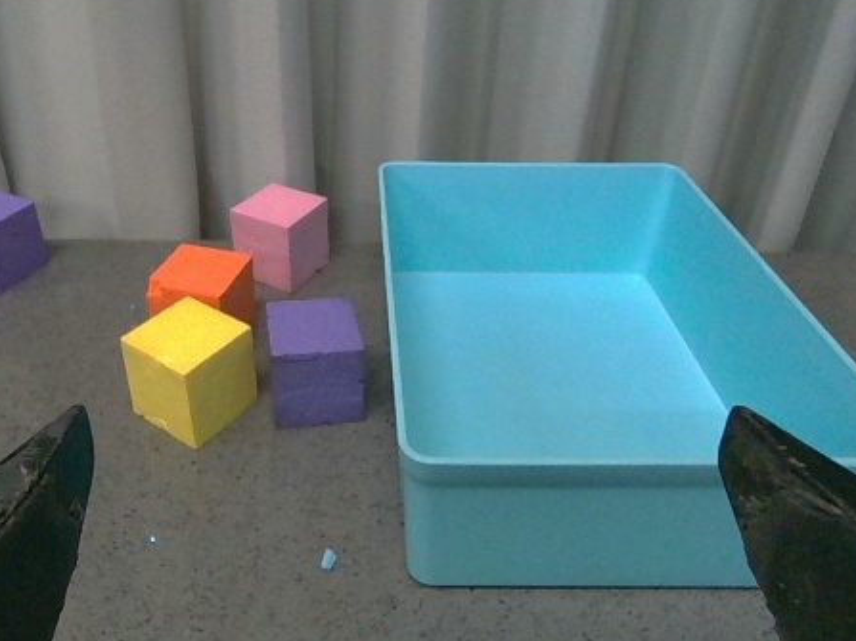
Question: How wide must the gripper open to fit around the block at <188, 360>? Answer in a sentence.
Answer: To grasp the block at <188, 360>, the gripper must open about 0.094 metres.

